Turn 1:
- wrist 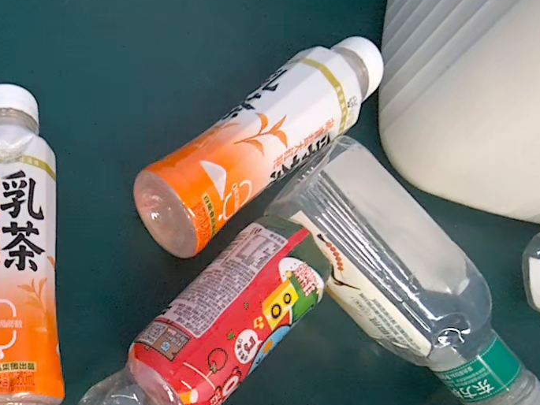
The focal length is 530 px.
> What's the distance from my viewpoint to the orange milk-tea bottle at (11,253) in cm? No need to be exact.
27 cm
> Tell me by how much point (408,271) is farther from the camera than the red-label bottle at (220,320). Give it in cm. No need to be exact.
6 cm
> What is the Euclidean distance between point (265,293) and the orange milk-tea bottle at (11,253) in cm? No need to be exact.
14 cm
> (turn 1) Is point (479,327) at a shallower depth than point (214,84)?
yes
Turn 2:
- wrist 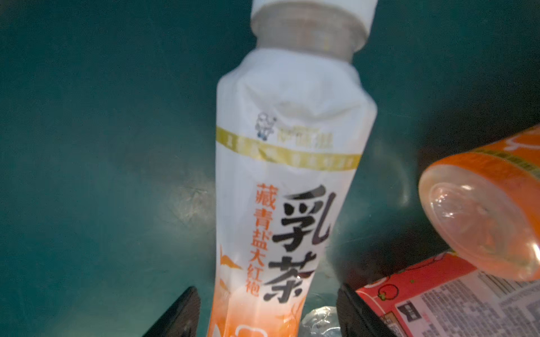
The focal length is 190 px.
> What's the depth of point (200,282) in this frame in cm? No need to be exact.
15 cm
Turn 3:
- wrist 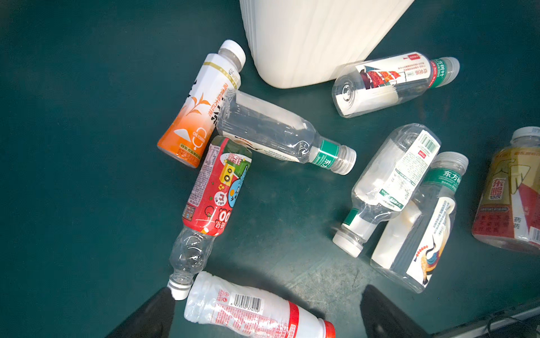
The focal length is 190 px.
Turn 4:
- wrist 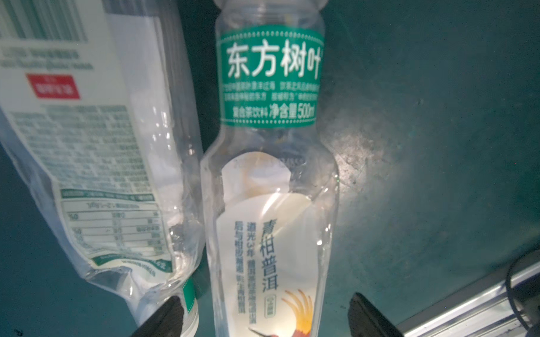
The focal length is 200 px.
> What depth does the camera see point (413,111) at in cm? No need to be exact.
12 cm
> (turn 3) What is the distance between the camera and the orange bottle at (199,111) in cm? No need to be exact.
26 cm
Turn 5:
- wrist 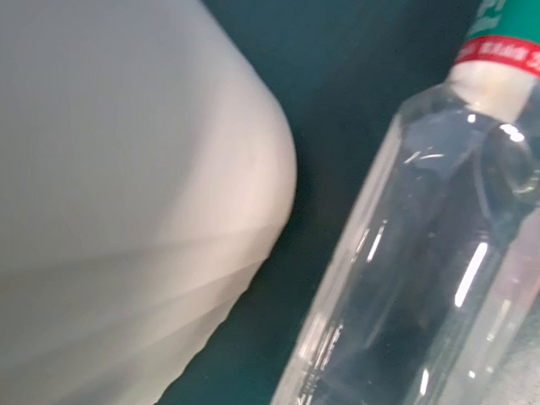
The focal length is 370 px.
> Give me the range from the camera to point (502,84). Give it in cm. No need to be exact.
10 cm
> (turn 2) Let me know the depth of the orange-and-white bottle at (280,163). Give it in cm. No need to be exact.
6 cm
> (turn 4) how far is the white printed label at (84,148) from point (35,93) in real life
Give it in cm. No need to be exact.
2 cm
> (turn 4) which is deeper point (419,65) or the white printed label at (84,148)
point (419,65)
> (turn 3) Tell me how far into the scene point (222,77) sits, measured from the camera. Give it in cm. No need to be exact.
27 cm
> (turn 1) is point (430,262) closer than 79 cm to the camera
yes
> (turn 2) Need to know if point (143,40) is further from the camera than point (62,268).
no
